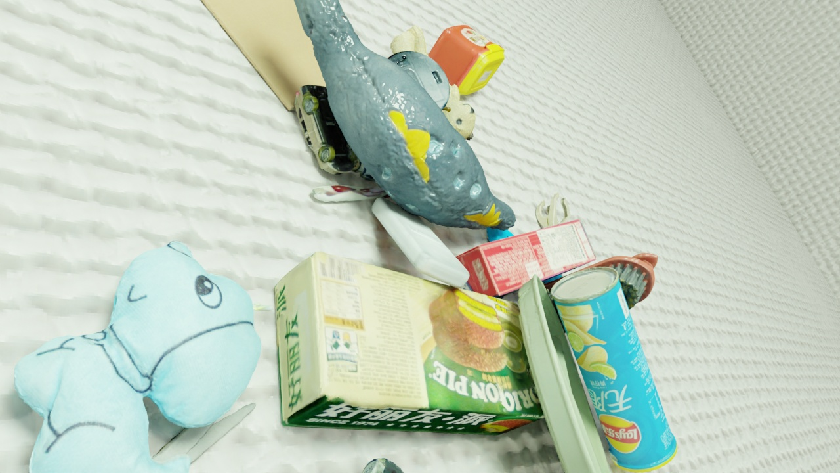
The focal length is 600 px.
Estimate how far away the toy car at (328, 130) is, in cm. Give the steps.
Edges: (302, 85), (342, 173)
Actual size parallel to the image plane ≈ 9.4 cm
Size in the image = √((342 − 302)² + (173 − 85)²) = 97 px
Depth = focal length × actual size / size in the image = 600 × 9.4 / 97 = 58.1 cm
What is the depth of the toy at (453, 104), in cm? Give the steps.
Edges: (402, 33), (471, 139)
Actual size parallel to the image plane ≈ 15.8 cm
Size in the image = √((471 − 402)² + (139 − 33)²) = 126 px
Depth = focal length × actual size / size in the image = 600 × 15.8 / 126 = 75.2 cm
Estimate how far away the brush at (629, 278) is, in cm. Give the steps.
Edges: (546, 283), (644, 299)
Actual size parallel to the image plane ≈ 11.4 cm
Size in the image = √((644 − 546)² + (299 − 283)²) = 99 px
Depth = focal length × actual size / size in the image = 600 × 11.4 / 99 = 69.1 cm
